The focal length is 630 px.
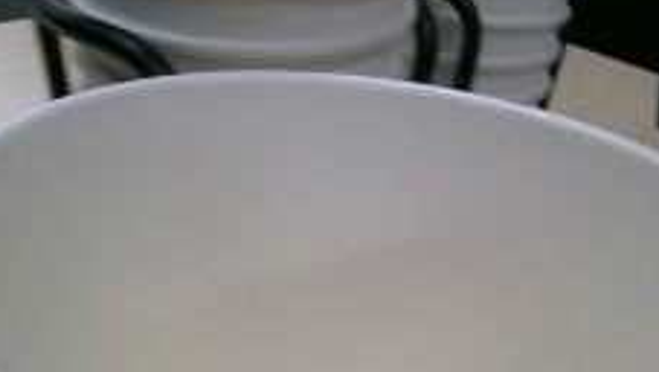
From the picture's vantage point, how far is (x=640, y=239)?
0.287 ft

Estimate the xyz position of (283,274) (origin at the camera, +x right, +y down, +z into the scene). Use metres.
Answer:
(-0.008, 0.014, 0.103)

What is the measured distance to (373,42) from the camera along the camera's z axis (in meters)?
0.143

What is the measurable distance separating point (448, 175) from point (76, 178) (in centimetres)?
5.6

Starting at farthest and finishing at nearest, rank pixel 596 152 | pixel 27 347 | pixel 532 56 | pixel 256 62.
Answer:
1. pixel 532 56
2. pixel 256 62
3. pixel 596 152
4. pixel 27 347

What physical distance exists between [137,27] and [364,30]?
49 millimetres

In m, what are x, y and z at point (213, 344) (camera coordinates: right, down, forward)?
(-0.019, 0.025, 0.100)

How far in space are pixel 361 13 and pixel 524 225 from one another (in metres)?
0.063

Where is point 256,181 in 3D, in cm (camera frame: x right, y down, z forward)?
(-1.2, -0.1, 9.8)

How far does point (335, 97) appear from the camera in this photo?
10.0cm

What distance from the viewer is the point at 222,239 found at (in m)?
0.098

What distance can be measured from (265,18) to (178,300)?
0.062 meters

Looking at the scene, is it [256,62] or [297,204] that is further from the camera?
[256,62]

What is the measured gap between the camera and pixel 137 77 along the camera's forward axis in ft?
0.439

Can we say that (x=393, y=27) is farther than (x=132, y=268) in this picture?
Yes

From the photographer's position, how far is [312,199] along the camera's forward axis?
101 millimetres

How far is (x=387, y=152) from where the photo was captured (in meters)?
0.102

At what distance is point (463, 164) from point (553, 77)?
0.171 meters

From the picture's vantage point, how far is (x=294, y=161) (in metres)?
0.099

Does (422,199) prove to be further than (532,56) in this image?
No

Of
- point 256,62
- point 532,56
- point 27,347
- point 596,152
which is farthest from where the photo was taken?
point 532,56

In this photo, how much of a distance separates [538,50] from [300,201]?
155 mm

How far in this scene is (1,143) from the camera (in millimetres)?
69
